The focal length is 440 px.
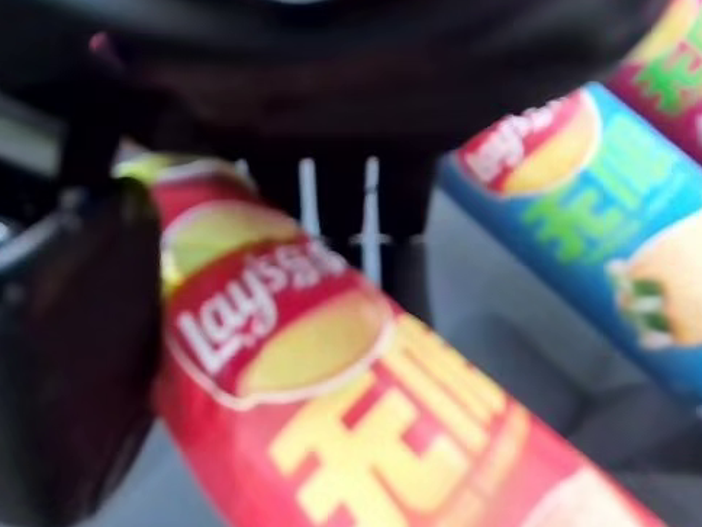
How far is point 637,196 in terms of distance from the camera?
142 mm

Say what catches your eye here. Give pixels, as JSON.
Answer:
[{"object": "red crisp tube", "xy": [343, 431]}, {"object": "blue tube", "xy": [618, 227]}]

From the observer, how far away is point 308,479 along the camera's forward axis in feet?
0.224

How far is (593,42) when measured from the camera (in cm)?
5.4

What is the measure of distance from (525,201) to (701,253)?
52 mm

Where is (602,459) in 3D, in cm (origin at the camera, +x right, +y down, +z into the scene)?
(11.5, 9.0, 21.0)

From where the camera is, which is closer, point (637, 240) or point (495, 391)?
point (495, 391)

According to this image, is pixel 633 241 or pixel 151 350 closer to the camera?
pixel 151 350

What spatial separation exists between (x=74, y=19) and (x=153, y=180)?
4.2 centimetres

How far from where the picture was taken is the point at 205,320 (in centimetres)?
7.5

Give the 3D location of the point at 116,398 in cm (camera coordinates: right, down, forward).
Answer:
(-3.8, 2.2, 6.9)

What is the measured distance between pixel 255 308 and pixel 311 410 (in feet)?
0.064

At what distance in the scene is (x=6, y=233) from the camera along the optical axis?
0.055 meters

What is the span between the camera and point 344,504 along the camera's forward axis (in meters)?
0.067

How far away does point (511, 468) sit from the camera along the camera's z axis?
0.230 feet

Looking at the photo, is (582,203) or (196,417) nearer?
(196,417)

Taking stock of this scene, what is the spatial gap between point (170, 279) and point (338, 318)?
0.031 metres

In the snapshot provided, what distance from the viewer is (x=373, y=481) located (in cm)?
6.8
